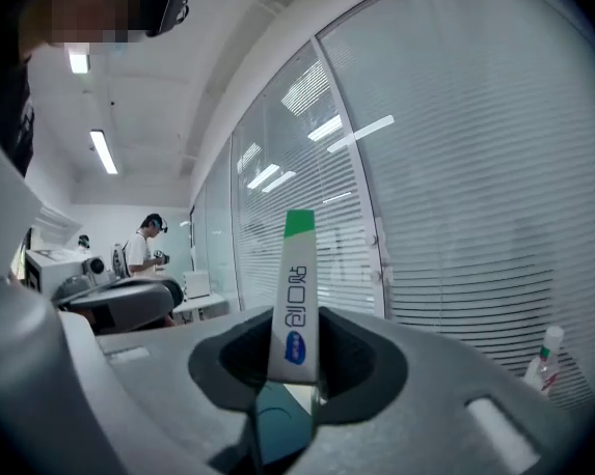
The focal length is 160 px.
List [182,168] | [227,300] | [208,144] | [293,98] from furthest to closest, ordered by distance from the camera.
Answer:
[182,168]
[208,144]
[227,300]
[293,98]

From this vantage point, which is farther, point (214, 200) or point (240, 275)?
point (214, 200)

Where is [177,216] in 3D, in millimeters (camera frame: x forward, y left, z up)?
(3318, 3016, 505)

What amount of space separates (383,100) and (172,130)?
11.316ft

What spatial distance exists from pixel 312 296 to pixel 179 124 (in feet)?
11.500

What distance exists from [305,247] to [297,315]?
0.044 m

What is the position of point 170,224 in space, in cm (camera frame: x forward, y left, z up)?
(320.3, 310.4, 28.7)

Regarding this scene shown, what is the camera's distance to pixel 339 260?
0.545m

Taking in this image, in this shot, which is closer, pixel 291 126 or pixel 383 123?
pixel 383 123

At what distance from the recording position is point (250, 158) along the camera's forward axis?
1.021 m

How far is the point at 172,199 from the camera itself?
3284 millimetres

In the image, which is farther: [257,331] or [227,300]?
[227,300]

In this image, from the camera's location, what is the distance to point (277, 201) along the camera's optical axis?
2.620ft

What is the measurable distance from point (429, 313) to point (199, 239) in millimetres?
2973

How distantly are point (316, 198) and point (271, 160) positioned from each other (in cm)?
42.6

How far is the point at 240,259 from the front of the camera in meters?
1.187

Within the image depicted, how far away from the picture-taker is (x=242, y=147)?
114.0 cm

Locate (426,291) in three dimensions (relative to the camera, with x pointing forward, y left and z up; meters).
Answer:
(0.335, -0.337, -0.146)

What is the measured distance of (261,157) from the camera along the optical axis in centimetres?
91.5

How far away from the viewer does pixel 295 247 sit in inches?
4.19

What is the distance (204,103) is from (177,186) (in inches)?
95.63

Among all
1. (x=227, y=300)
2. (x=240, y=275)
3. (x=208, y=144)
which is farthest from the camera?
(x=208, y=144)

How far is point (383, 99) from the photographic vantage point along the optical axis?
358mm
